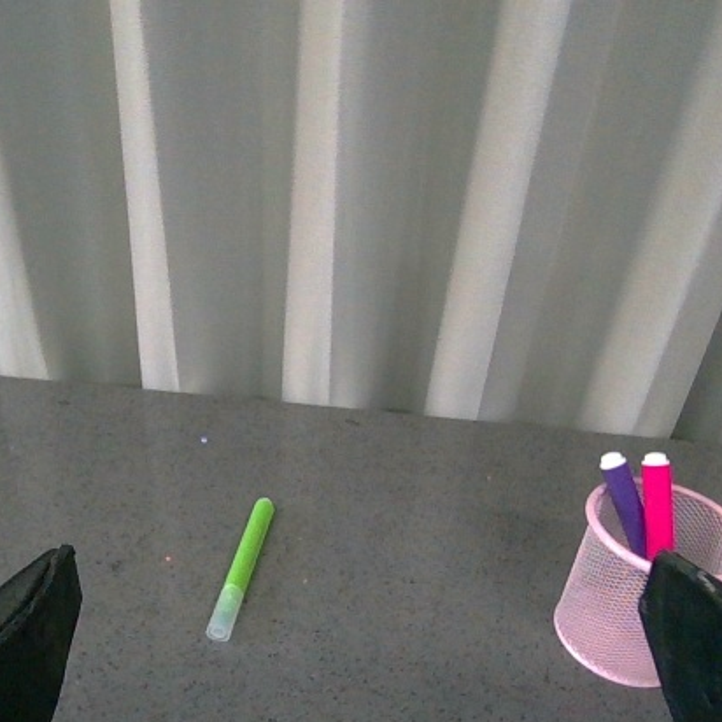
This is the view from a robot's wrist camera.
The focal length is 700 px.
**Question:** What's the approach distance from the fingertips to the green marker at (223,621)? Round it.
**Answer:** The green marker at (223,621) is 25 cm ahead.

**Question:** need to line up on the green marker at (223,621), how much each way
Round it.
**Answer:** Move 5 cm to the left and 26 cm down.

